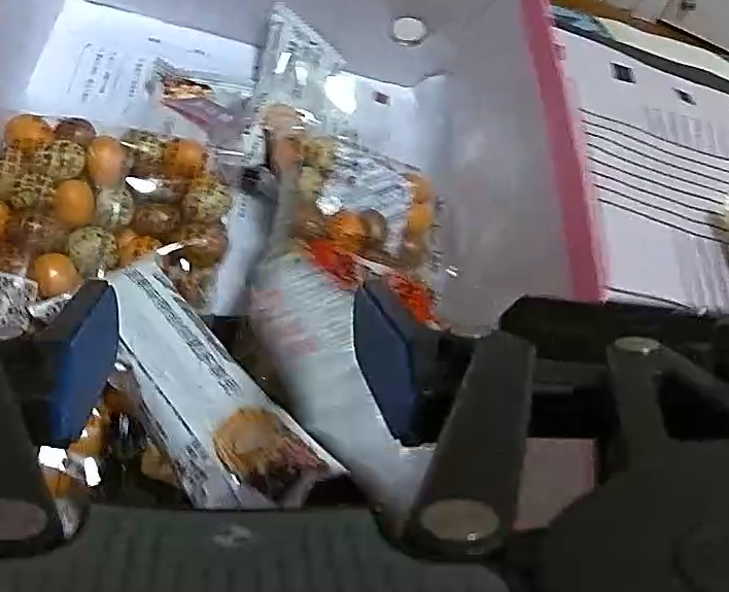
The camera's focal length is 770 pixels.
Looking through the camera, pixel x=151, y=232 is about 9.8 inches away.
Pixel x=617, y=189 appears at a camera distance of 16.2 inches.
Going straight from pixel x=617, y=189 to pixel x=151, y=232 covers 10.6 inches.
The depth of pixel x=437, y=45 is 14.4 inches.
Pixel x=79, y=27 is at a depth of 12.9 inches.
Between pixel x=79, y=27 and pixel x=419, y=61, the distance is 6.7 inches.
